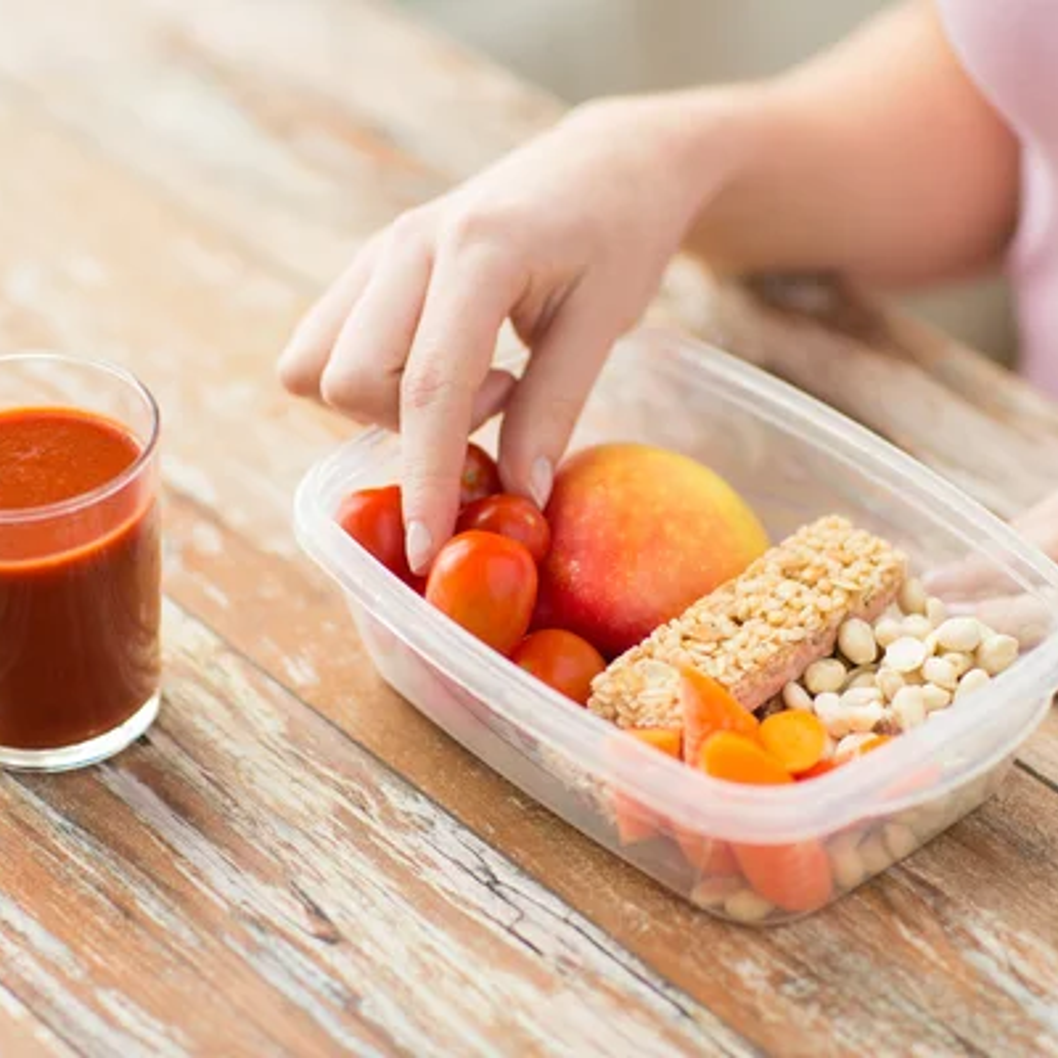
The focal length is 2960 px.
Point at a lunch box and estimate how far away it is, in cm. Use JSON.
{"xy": [654, 784], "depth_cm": 69.8}
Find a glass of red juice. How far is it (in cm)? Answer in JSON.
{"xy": [30, 554], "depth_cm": 71.5}
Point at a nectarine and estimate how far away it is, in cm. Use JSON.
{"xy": [638, 540], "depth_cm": 77.1}
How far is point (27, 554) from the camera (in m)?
0.715
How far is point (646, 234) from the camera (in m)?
0.836
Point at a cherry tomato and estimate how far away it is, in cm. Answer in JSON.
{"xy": [485, 585], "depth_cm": 73.9}
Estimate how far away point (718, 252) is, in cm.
93.0
